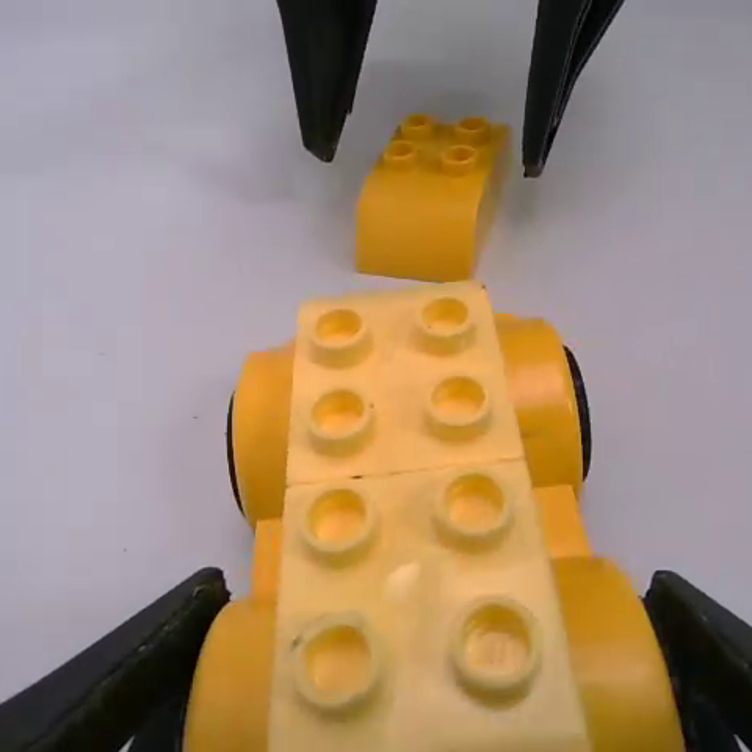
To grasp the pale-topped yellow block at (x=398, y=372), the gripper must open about 31 millimeters.
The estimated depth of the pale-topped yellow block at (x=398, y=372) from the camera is 90 millimeters.
